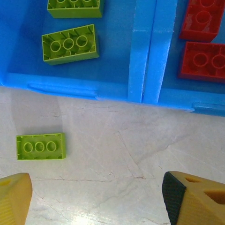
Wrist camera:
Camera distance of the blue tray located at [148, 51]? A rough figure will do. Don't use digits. one hundred sixteen millimetres
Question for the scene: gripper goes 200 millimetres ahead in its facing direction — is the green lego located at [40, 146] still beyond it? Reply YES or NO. NO
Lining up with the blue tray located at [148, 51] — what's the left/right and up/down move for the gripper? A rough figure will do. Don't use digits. thirty-two millimetres to the right / fifty-six millimetres up
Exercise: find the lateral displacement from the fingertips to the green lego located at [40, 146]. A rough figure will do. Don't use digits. sixty-nine millimetres to the left
